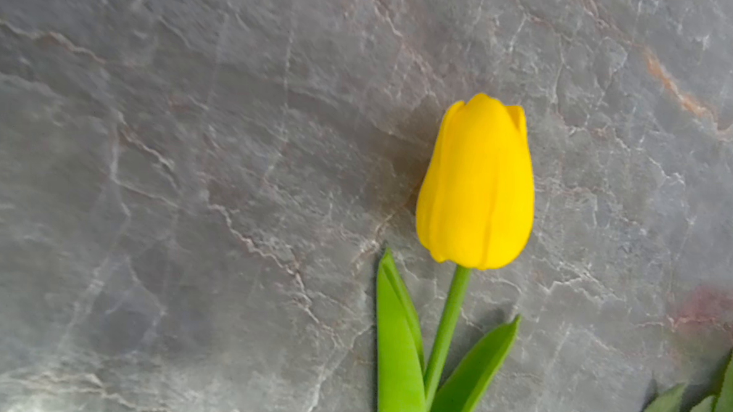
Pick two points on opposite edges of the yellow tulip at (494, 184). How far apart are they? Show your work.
True size ≈ 2.9 cm
Opposite edges: (427, 170), (534, 193)
Size in the image = √((534 - 427)² + (193 - 170)²) = 109 px
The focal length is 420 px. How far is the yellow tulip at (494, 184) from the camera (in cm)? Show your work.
Depth = focal length × true size / size in the image = 420 × 2.9 / 109 = 11.2 cm
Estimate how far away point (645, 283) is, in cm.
20.2
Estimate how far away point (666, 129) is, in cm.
18.5
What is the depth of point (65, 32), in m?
0.088
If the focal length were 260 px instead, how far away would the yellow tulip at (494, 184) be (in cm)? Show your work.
Depth = focal length × true size / size in the image = 260 × 2.9 / 109 = 6.9 cm
